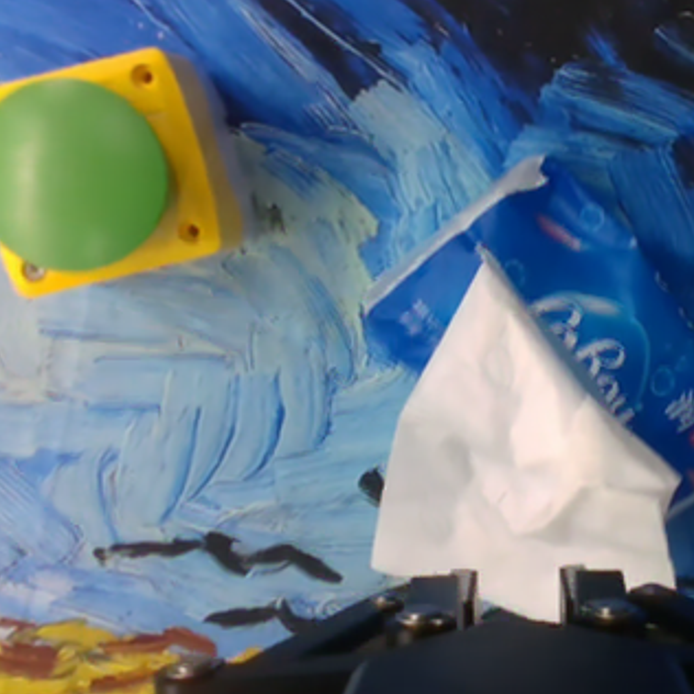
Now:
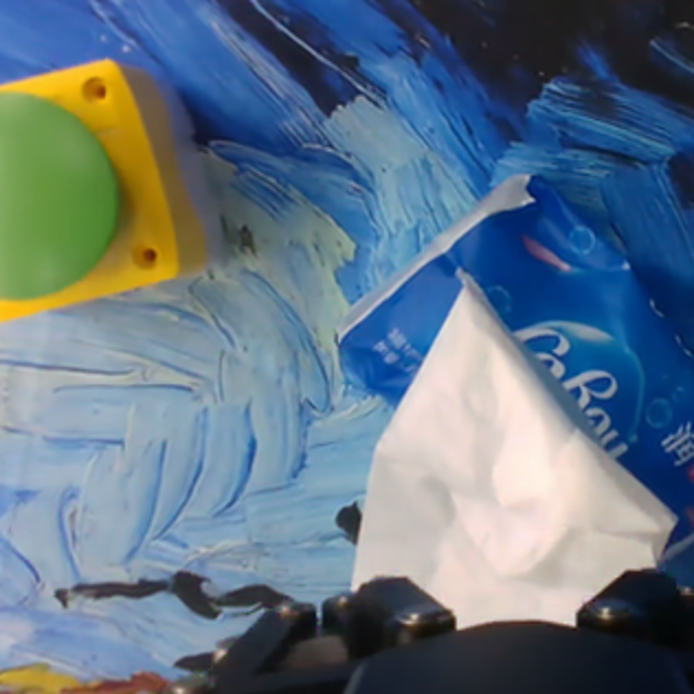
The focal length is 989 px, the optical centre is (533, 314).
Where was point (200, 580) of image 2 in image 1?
[231, 541]
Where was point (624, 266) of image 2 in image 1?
[632, 242]
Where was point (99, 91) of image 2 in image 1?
[146, 76]
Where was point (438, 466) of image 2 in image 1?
[459, 428]
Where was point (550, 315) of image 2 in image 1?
[563, 287]
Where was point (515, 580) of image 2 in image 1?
[528, 538]
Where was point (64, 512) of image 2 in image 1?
[104, 474]
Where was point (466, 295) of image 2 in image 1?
[485, 270]
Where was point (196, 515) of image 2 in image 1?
[227, 478]
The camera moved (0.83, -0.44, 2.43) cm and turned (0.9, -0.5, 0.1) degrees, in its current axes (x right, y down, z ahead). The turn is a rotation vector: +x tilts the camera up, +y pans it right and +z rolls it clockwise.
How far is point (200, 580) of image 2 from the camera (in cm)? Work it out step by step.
Same point in image 1: (231, 541)
Lens distortion: small
Without the rotation = (231, 541) rotated by (-0.9, 0.5, -0.1) degrees = (240, 557)
Shift in x = 240 - 200 = 40 px
Pixels from centre = 240 - 533 = -293 px
Depth = (focal length · move right - pixels from centre · move ahead) / shift = (989 · 0.83 - (-293) · 2.43) / 40 = (820.87 - (-711.99)) / 40 = 1532.86 / 40 = 38.3 cm
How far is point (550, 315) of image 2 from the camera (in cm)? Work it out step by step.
Same point in image 1: (563, 287)
Lens distortion: small
Without the rotation = (563, 287) rotated by (-0.9, 0.5, -0.1) degrees = (572, 302)
Shift in x = 572 - 550 = 22 px
Pixels from centre = 572 - 533 = 39 px
Depth = (focal length · move right - pixels from centre · move ahead) / shift = (989 · 0.83 - 39 · 2.43) / 22 = (820.87 - 94.77) / 22 = 726.1 / 22 = 33.0 cm
